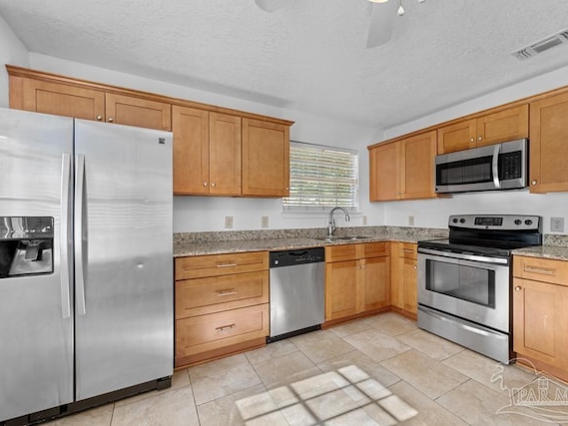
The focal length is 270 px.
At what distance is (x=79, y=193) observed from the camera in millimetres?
1664

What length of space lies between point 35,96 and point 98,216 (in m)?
1.06

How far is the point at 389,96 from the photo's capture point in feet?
9.90

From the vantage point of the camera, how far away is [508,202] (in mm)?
2754

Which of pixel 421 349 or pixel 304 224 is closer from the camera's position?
pixel 421 349

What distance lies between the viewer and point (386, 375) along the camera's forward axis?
2097 mm

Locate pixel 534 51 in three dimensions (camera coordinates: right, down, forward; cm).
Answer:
(197, -127, 216)

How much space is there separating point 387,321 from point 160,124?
3074 mm

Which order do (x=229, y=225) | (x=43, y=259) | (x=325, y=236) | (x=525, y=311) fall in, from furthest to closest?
(x=325, y=236) → (x=229, y=225) → (x=525, y=311) → (x=43, y=259)

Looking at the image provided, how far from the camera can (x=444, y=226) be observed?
3.35m

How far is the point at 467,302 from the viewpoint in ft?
8.14

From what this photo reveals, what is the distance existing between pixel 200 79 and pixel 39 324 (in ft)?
7.48

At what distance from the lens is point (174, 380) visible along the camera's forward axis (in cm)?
206

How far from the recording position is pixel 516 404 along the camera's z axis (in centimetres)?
178

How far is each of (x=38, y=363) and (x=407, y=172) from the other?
3.79 metres

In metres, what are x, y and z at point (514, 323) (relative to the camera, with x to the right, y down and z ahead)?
(1.85, 0.89, 2.20)

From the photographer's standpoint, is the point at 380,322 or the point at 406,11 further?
the point at 380,322

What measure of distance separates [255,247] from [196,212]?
0.79 m

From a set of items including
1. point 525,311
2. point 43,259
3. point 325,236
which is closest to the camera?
point 43,259

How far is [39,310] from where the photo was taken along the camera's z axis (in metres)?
1.61

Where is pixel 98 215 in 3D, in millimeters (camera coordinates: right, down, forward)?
(-1171, 19, 1730)

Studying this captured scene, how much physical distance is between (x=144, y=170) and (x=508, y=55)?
296 centimetres

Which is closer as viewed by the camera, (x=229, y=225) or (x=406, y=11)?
(x=406, y=11)
